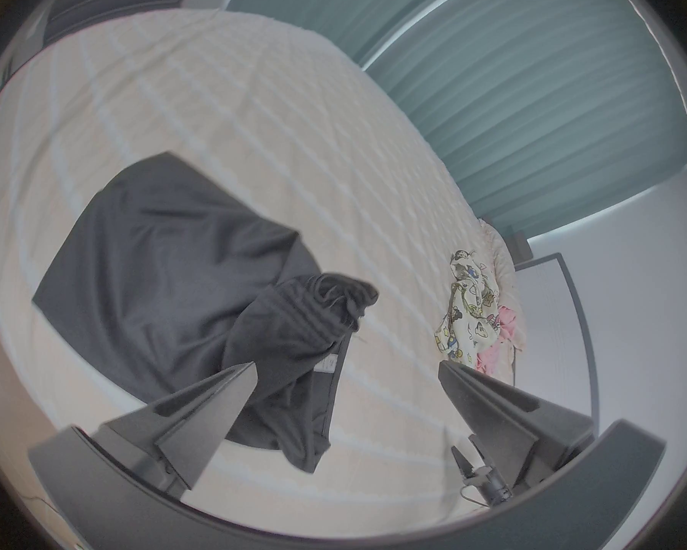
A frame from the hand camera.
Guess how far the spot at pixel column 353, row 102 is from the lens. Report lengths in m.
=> 0.482 m.
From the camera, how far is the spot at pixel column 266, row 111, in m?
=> 0.260 m.
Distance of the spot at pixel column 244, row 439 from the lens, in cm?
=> 13.2 cm.
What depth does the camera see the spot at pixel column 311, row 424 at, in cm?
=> 16.6 cm.
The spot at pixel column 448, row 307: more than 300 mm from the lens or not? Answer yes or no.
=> Yes.
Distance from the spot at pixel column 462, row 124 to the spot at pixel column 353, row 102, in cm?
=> 101.5 cm.
